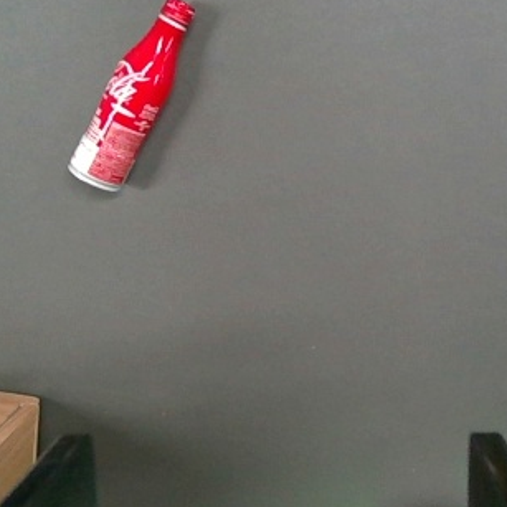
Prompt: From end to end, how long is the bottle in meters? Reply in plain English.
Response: I'd guess 0.189 m.

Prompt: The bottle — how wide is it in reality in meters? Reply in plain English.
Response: Something like 0.052 m.

